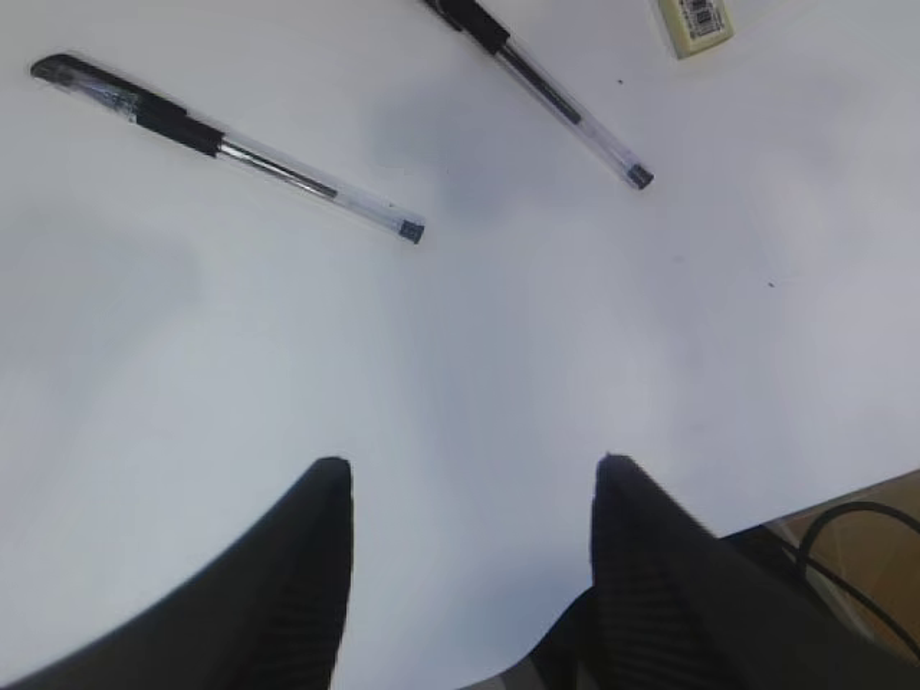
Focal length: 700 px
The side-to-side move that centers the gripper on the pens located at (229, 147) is 92 mm to the left.
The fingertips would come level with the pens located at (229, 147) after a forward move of 175 mm.
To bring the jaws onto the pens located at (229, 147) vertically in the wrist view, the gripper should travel 38 mm up.
